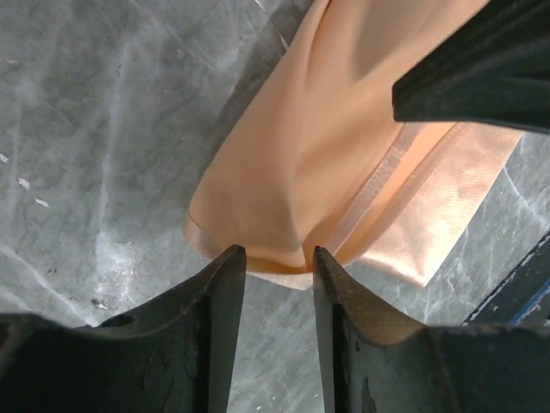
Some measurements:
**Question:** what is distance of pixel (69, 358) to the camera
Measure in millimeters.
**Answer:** Looks like 39 mm.

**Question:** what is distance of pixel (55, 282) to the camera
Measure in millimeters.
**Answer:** Looks like 154 mm.

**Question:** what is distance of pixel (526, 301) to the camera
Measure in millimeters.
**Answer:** Looks like 332 mm.

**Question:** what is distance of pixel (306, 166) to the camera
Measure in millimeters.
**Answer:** Looks like 160 mm.

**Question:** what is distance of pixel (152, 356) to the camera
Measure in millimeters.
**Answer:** Looks like 53 mm.

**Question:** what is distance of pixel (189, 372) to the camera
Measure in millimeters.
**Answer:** Looks like 70 mm.

